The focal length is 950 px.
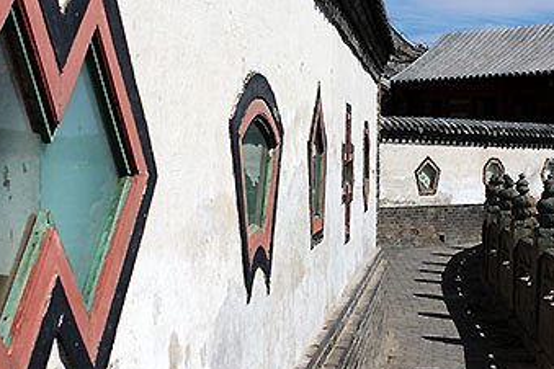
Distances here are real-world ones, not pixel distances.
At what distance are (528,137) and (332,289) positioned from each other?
1946 centimetres

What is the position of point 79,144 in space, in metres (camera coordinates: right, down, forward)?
(-0.42, -0.08, 2.02)

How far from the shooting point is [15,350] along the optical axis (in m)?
1.71

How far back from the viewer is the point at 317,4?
5.87 metres

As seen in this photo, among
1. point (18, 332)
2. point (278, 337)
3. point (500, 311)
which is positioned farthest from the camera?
point (500, 311)

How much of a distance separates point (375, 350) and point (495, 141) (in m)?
16.5

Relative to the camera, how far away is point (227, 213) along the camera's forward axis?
3.43 meters

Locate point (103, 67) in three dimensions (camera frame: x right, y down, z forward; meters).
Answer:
(-0.37, -0.25, 2.06)

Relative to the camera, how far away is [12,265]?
1754mm

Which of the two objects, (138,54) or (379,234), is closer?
(138,54)

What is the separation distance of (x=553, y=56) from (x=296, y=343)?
96.8 feet

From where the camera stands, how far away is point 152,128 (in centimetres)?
249

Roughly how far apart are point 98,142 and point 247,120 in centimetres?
160

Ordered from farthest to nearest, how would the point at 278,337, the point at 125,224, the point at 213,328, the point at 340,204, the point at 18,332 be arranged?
the point at 340,204 → the point at 278,337 → the point at 213,328 → the point at 125,224 → the point at 18,332

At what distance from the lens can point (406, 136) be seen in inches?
877

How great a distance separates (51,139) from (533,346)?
866 centimetres

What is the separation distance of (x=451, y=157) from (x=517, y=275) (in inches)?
480

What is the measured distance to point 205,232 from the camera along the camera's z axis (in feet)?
10.1

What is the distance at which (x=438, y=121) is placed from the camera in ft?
75.7

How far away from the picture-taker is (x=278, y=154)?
175 inches

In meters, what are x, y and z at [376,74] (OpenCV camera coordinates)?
(1.27, -1.41, 12.11)

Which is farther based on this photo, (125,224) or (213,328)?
(213,328)

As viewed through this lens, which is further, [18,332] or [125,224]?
[125,224]
